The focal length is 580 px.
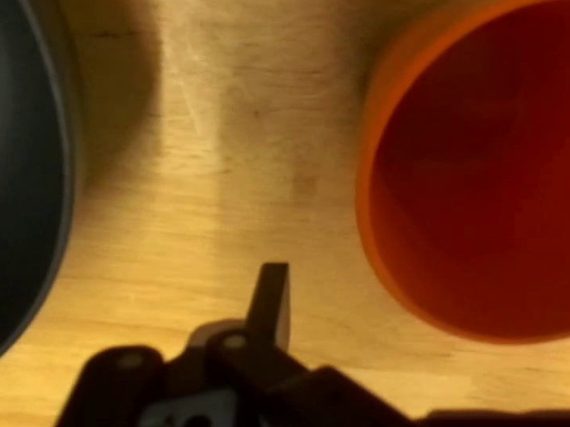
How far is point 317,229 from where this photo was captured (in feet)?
0.696

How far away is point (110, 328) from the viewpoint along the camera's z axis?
0.232 m

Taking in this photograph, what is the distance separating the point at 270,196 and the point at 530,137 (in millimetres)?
90

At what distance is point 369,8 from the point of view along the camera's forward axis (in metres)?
0.180

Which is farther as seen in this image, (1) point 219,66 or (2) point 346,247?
(2) point 346,247

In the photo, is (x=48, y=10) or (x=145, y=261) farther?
(x=145, y=261)

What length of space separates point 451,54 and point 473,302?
0.084m

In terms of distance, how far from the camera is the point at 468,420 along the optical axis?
93mm

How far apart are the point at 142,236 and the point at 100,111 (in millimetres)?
46

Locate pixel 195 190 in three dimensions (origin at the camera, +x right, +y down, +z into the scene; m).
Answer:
(-0.031, -0.008, 0.207)

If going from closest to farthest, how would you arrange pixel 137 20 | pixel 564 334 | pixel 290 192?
pixel 564 334 < pixel 137 20 < pixel 290 192

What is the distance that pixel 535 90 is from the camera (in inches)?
6.93

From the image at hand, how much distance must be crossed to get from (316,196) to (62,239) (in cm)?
9.2

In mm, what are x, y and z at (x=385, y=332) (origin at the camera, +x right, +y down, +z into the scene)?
(41, 48, 230)

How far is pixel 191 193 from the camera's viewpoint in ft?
0.682

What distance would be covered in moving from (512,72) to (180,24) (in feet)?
0.346

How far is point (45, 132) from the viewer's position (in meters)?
0.185

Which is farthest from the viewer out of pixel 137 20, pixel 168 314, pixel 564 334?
pixel 168 314

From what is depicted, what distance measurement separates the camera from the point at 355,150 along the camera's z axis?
0.199 meters

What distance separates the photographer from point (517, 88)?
0.182 meters

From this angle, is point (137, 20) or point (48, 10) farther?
point (137, 20)

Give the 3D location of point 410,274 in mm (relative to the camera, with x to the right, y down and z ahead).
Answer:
(29, 14, 134)
